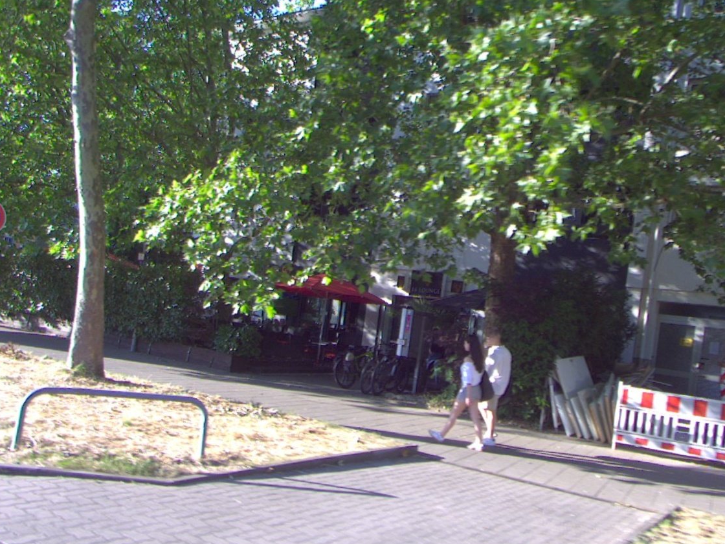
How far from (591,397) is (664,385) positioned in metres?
2.75

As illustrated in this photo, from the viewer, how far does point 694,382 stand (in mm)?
15730

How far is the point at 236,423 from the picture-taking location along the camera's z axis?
8038 millimetres

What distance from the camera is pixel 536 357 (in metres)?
11.2

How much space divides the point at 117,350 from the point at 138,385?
317 inches

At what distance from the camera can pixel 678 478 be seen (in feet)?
27.6

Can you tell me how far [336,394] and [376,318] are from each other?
25.2 feet

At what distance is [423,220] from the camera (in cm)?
770

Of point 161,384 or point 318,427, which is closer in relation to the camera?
point 318,427

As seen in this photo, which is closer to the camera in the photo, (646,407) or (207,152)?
(646,407)

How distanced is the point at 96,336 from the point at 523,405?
7.50 meters

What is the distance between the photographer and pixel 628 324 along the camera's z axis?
15.2m

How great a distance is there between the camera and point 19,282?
20.1m

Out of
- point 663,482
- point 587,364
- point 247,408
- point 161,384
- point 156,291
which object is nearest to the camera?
point 663,482

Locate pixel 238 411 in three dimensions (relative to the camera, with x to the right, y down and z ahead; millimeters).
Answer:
(-1719, 1877, 8948)

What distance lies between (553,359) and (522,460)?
321 cm

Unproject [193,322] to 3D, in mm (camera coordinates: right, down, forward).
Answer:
(-4095, 1202, 15865)

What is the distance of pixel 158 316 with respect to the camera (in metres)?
16.8

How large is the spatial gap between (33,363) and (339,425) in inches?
227

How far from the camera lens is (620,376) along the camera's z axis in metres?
13.6

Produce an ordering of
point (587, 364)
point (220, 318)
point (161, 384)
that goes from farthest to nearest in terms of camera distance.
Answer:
point (220, 318) → point (587, 364) → point (161, 384)

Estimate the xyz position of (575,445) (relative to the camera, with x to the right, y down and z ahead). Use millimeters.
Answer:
(3577, 2790, 10267)
